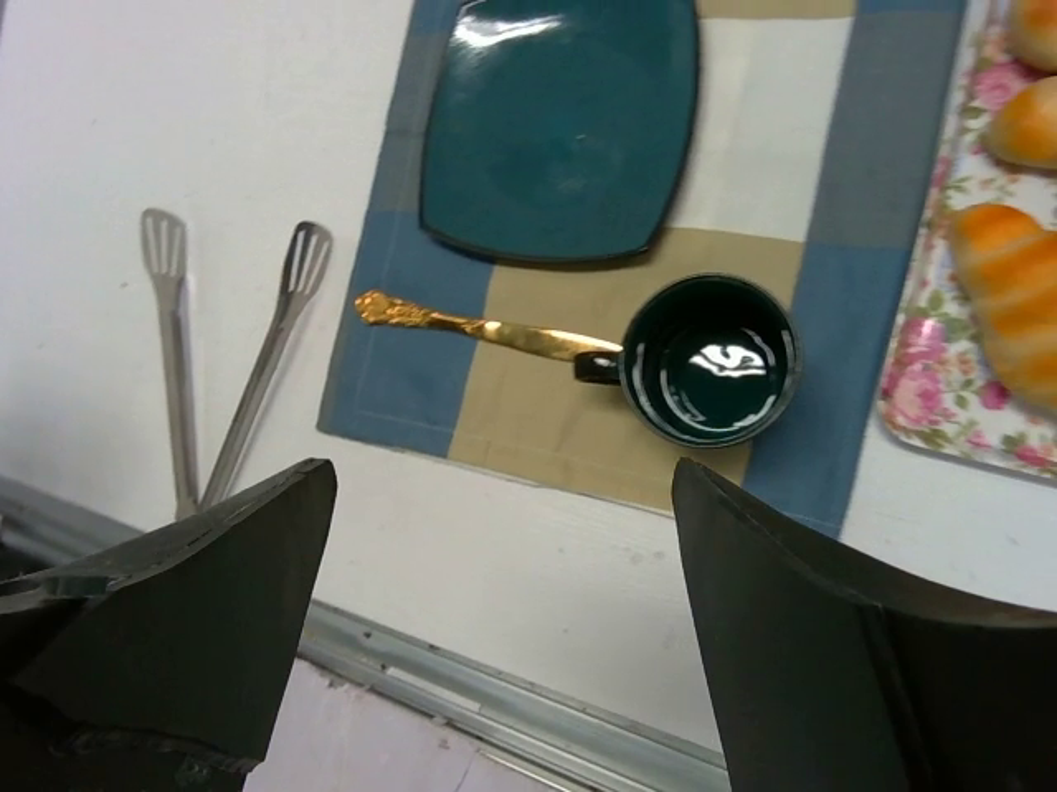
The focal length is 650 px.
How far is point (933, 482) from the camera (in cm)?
35.7
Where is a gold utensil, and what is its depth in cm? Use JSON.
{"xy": [380, 309], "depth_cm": 48.4}
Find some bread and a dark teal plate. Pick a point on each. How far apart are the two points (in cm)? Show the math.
Bread: at (1003, 254), depth ≈ 32.2 cm
Dark teal plate: at (567, 98), depth ≈ 42.9 cm
Offset across the image ≈ 24.9 cm
Depth offset = 42.9 − 32.2 = 10.7 cm
Distance = √(offset across the image² + depth offset²) = √(24.9² + 10.7²) = 27.1 cm
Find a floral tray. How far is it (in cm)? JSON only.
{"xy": [945, 405], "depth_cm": 35.5}
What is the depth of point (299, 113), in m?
0.53
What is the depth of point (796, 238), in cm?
38.6
